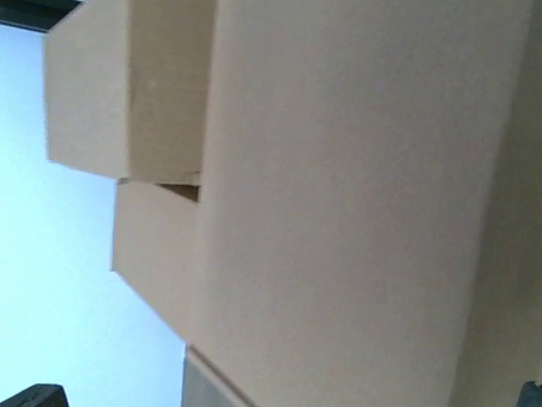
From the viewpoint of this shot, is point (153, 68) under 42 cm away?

Yes.

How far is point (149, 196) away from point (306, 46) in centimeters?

21.3 cm.

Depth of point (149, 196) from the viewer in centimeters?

33.9 cm.

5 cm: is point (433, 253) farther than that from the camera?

Yes.

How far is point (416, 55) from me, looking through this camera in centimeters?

11.9 cm.

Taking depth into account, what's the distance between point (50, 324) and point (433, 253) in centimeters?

46.4 cm.

